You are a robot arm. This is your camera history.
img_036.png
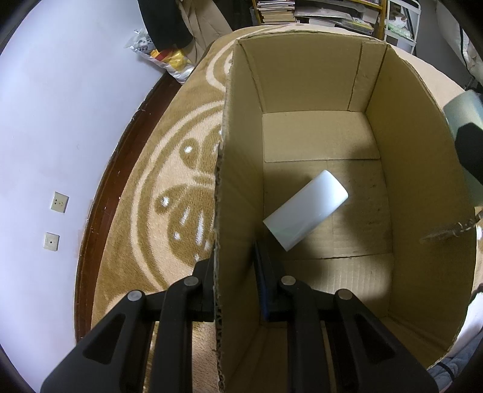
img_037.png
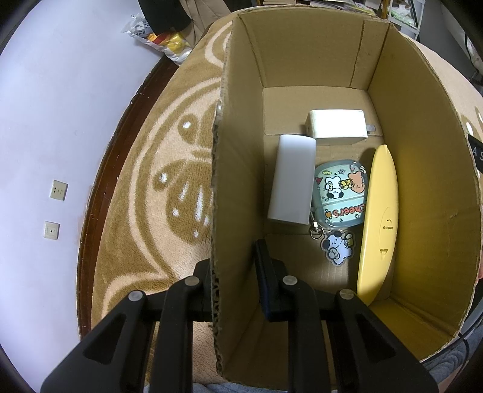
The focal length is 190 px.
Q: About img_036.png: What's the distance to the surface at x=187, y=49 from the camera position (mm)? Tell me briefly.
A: Maybe 723 mm.
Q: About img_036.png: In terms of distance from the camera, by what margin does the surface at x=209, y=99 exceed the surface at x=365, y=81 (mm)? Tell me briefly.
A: Around 133 mm, I think.
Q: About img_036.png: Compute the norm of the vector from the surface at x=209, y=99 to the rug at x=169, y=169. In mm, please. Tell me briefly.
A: I get 128 mm.
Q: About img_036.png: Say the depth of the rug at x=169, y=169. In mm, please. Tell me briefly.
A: 242 mm or so.
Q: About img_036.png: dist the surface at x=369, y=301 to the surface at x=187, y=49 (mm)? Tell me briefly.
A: Straight line: 1136 mm.
